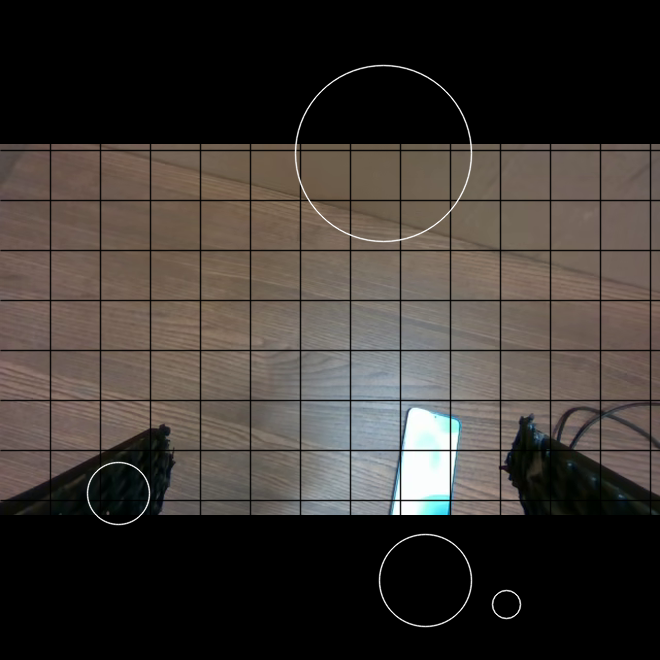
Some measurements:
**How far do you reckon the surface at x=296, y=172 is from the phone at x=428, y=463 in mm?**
471

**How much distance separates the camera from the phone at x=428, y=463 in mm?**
451

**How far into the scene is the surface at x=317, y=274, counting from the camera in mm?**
529

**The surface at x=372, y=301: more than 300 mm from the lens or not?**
Yes

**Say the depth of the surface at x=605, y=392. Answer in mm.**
508

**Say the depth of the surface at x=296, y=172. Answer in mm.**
520

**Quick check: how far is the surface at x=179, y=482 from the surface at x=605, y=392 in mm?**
628

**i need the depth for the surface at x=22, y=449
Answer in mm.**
422

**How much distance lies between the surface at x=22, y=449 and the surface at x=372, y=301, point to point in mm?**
508

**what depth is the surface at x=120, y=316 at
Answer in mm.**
481

